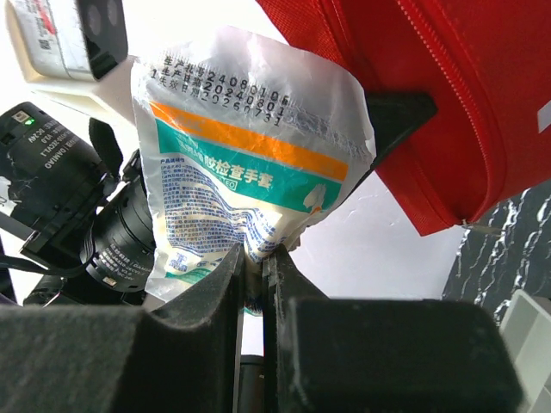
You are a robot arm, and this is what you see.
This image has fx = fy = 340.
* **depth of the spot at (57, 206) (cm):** 17.3
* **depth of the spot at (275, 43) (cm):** 10.6
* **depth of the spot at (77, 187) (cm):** 17.6
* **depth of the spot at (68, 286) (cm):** 20.2
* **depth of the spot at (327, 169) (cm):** 11.2
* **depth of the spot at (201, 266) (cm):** 14.6
